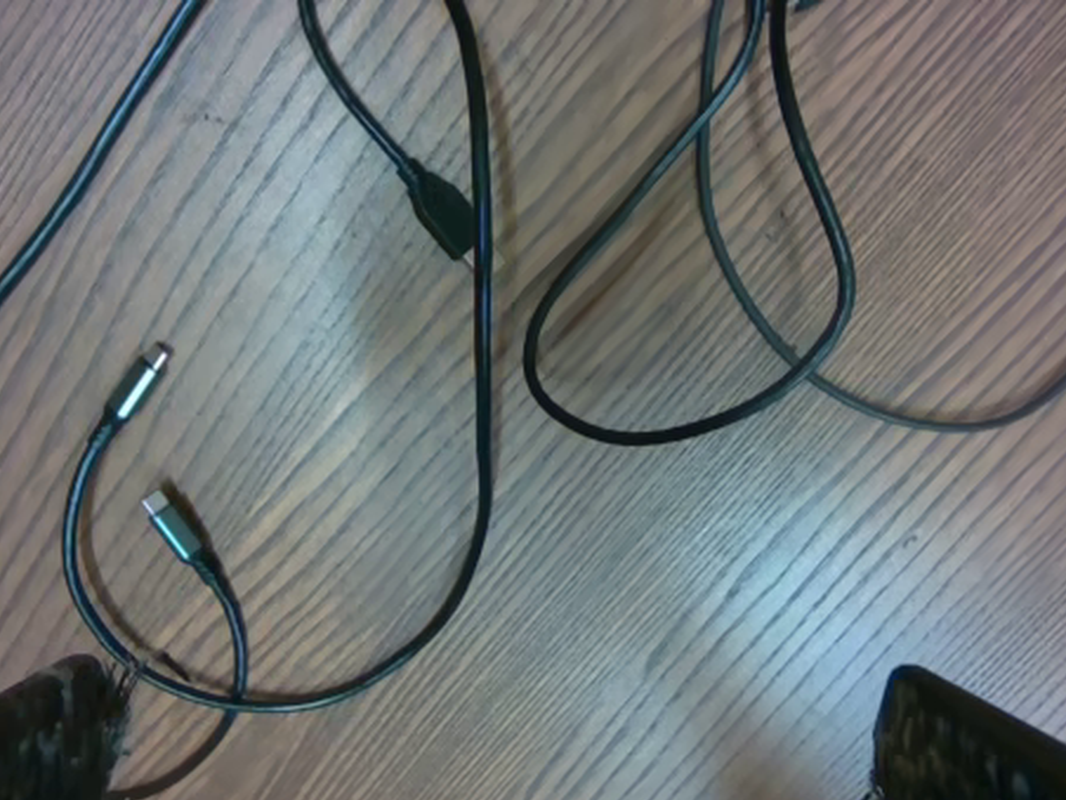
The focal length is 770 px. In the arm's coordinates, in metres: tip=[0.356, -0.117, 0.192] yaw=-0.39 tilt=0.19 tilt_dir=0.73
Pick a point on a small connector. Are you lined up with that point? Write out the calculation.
Small connector: at (142, 376)
Going straight down, the gripper lands at: (468, 377)
Error right in the image: about -0.117 m
Error up in the image: about 0.003 m
Image right, in the arm's axes = (cos(yaw), sin(yaw)) = (cos(-0.39), sin(-0.39)) = (0.925, -0.380)
Image up, in the arm's axes = (-sin(yaw), cos(yaw)) = (0.380, 0.925)
Move = error right * image right + error up * image up = -0.117 * (0.925, -0.380) + 0.003 * (0.380, 0.925) = (-0.107, 0.047) m
Target = tip + move = (0.356, -0.117) + (-0.107, 0.047) = (0.249, -0.070) m
Length of the move = sqrt((-0.107)^2 + 0.047^2) = 0.117 m
Lined up (within 0.02 m)? 0.117 >= 0.02, so no
